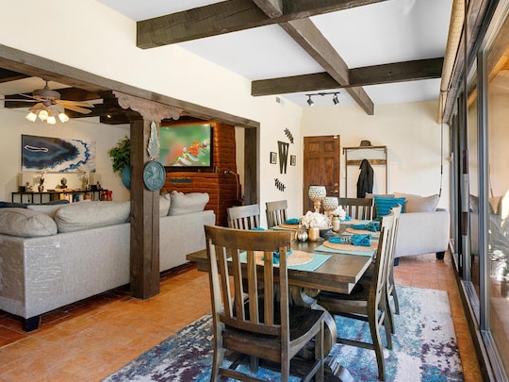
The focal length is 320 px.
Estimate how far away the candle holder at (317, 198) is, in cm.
257.6
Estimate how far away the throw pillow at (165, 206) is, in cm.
380.7
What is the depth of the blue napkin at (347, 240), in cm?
222.5
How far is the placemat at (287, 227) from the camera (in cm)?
283.2
